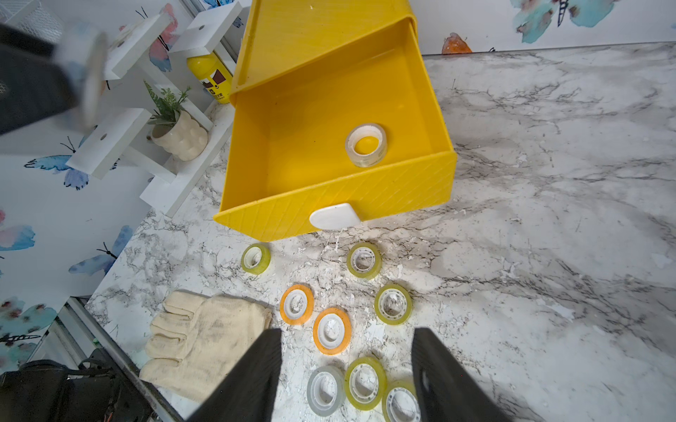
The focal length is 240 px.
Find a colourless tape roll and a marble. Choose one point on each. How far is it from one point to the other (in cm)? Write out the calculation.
Colourless tape roll: pixel (325, 394), depth ≈ 29.8 cm
Marble: pixel (536, 267), depth ≈ 27.8 cm
Difference across the image ≈ 29.4 cm
Depth difference = 29.8 − 27.8 = 2.0 cm
Distance = √(difference across the image² + depth difference²) = √(29.4² + 2.0²) = 29.5 cm
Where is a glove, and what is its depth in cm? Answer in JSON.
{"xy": [205, 331], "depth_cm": 38.2}
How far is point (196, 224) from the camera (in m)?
0.515
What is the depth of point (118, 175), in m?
0.585
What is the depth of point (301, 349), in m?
0.330
